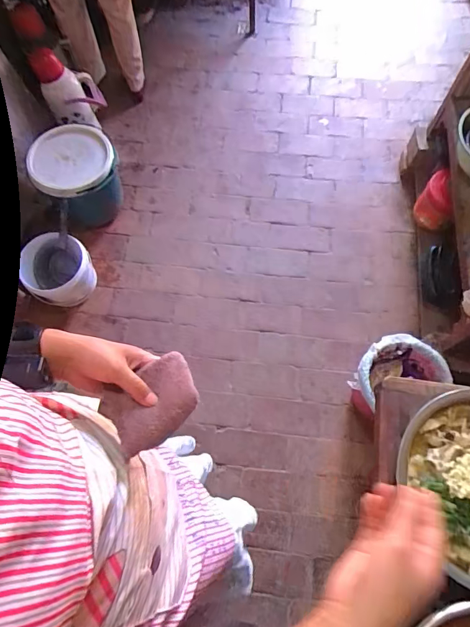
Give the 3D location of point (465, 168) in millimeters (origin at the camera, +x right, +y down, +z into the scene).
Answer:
(747, -469, 1329)

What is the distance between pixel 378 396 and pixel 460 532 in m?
0.248

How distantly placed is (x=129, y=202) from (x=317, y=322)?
3.096ft

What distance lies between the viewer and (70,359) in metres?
0.470

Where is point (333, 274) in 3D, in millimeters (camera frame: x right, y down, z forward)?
(390, -156, 1629)

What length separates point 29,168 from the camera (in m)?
1.443

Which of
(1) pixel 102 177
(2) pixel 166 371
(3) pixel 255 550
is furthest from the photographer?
(1) pixel 102 177

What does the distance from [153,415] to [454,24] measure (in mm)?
2690

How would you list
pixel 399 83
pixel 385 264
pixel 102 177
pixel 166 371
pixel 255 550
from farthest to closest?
pixel 399 83 > pixel 385 264 > pixel 102 177 > pixel 255 550 > pixel 166 371

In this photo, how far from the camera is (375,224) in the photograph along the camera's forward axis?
1697 millimetres

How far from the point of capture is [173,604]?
0.548 m

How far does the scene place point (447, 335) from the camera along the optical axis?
1322 millimetres

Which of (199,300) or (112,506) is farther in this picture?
(199,300)

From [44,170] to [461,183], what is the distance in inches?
56.37

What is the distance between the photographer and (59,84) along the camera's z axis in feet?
5.160

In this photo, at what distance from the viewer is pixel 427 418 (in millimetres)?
654

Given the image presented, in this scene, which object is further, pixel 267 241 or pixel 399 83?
pixel 399 83

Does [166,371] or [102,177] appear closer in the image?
[166,371]

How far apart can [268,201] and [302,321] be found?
1.803 feet

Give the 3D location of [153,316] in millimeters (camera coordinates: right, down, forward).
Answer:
(-311, 13, 1575)

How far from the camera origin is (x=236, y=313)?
5.175 feet

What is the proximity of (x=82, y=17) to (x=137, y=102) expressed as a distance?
43.8 cm

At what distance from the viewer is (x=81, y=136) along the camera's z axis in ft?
5.011
